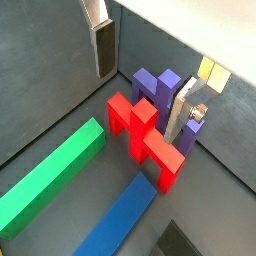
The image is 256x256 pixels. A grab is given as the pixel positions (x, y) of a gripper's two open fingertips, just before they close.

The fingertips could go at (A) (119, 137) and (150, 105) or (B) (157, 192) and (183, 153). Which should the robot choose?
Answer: A

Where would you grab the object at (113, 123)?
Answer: [[128, 146], [162, 116]]

